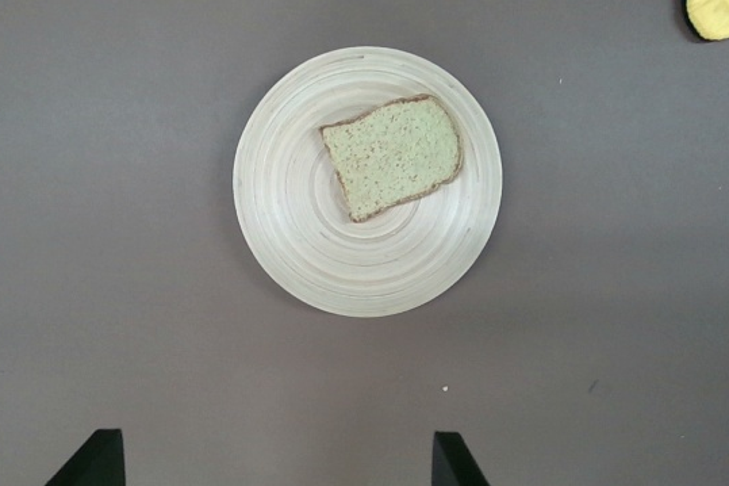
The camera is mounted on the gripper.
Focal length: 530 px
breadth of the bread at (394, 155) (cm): 14.1
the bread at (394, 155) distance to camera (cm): 59.0
